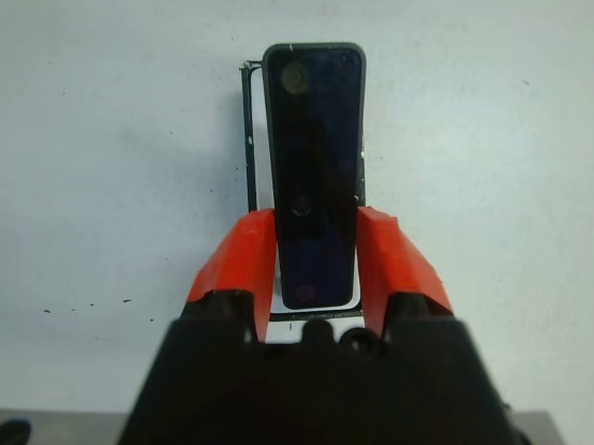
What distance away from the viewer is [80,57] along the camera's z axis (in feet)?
0.506

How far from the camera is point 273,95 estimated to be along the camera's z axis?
0.102 meters

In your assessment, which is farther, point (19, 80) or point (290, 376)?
point (19, 80)

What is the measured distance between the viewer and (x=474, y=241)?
0.513ft

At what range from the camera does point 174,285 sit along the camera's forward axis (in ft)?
0.498

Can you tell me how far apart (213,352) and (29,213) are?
147mm

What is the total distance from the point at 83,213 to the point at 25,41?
0.274ft

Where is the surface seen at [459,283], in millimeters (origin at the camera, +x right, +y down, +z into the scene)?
(82, 31, 155)

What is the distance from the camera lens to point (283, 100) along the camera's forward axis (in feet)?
0.335

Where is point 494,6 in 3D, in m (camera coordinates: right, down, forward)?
(0.099, -0.108, 0.160)

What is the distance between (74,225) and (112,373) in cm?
7.1

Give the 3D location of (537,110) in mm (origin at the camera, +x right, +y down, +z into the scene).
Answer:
(122, -57, 159)

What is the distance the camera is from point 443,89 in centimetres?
15.8

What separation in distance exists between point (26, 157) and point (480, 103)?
21.7 cm

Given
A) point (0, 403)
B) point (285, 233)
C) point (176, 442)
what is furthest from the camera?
point (0, 403)

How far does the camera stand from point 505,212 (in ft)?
0.516

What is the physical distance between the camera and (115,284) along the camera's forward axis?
151 mm

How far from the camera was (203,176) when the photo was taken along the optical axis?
0.154 metres

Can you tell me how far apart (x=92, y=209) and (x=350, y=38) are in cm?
14.5

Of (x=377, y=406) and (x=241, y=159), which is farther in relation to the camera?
(x=241, y=159)

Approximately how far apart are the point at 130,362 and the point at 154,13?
0.162 meters

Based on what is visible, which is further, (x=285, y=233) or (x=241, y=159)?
(x=241, y=159)

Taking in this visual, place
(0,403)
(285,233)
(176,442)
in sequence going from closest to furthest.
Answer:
(176,442)
(285,233)
(0,403)
